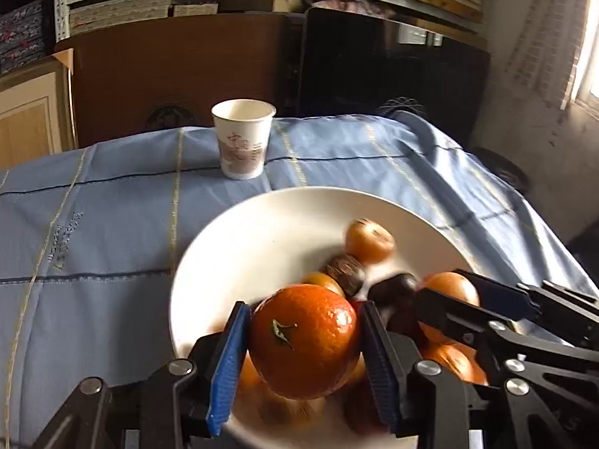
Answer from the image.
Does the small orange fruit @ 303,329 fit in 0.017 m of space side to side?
No

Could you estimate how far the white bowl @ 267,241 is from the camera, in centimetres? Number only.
28.0

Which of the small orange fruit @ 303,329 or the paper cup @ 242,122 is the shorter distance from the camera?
small orange fruit

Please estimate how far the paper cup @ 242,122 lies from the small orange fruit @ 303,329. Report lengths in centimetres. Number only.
26.8

